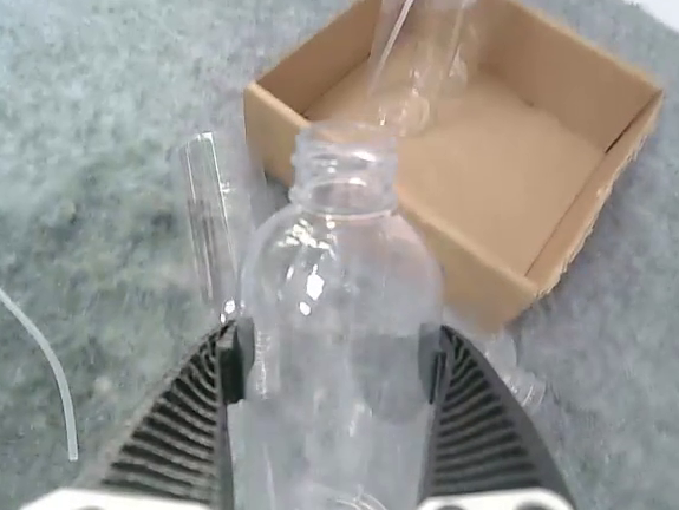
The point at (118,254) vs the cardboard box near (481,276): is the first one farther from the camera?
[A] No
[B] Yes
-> [B]
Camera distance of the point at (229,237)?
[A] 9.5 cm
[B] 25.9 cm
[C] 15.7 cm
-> [B]
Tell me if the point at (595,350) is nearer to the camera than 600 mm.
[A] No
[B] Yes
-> [B]
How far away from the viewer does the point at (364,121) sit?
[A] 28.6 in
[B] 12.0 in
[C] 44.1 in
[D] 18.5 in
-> [B]
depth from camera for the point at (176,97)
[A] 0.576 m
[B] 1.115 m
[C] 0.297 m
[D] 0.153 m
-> [C]
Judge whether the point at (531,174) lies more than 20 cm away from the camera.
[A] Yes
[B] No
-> [A]
